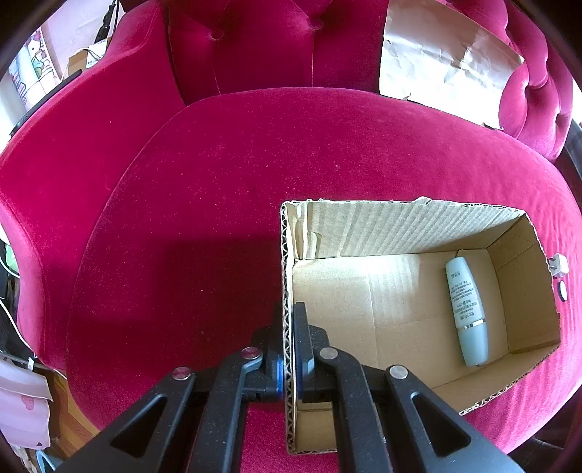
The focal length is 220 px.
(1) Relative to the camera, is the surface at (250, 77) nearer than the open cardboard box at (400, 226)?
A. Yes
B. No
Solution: B
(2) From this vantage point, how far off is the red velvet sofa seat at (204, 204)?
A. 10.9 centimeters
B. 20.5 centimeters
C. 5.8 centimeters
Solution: B
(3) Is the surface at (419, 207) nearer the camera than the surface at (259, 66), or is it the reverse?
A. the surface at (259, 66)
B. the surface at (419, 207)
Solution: B
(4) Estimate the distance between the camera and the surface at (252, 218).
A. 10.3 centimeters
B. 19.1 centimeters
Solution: B
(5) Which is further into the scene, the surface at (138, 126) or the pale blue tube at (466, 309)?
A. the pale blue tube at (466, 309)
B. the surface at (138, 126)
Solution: B
